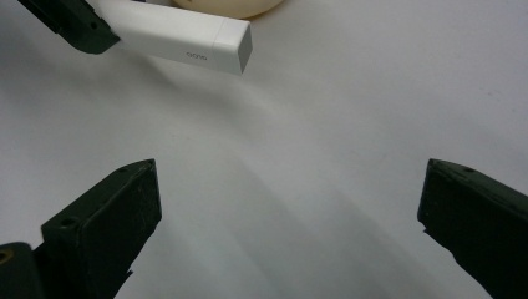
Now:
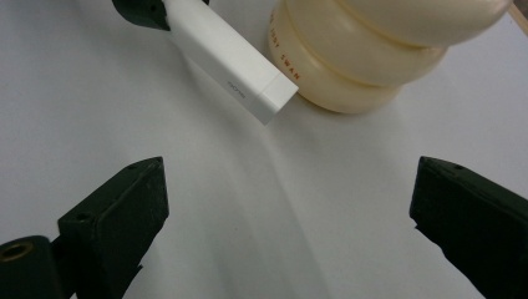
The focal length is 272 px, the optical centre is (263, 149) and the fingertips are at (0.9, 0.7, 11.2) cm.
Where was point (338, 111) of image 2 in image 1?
[263, 12]
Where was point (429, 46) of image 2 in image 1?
out of view
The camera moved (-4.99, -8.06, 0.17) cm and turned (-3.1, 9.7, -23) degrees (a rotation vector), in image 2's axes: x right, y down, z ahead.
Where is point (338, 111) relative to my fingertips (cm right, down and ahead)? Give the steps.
Same point in image 1: (263, 12)
Lens distortion: small
Without the rotation = (263, 12) rotated by (3.1, -9.7, 23) degrees = (275, -4)
Disparity in y = -4 - 111 = -115 px
Pixels from centre = -4 - 149 = -153 px
Depth = (focal length · move down - pixels from centre · move ahead) / disparity = (272 · (-8.06) - (-153) · 0.17) / (-115) = (-2192.32 - (-26.01)) / (-115) = -2166.31 / (-115) = 18.8 cm
Right of the camera = (x - centre x) · depth / focal length = (338 - 263) · 18.8 / 272 = 5.2 cm
Down from the camera = (y - centre y) · depth / focal length = (111 - 149) · 18.8 / 272 = -2.6 cm
Offset = (right, down, depth) - fingertips = (5.2, -2.6, 18.8) - (0.9, 0.7, 11.2) = (4.3, -3.3, 7.6) cm
Between the fingers? no
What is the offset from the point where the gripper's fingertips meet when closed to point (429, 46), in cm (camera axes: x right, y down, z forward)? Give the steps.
Same point in image 1: out of view, so can't triangulate
Estimated depth ≈ 13.0 cm
Right of the camera = (x - centre x) · depth / focal length = (429 - 263) · 13.0 / 272 = 7.9 cm
Down from the camera = (y - centre y) · depth / focal length = (46 - 149) · 13.0 / 272 = -4.9 cm
Offset = (right, down, depth) - fingertips = (7.9, -4.9, 13.0) - (0.9, 0.7, 11.2) = (7.0, -5.6, 1.8) cm
Between the fingers? no
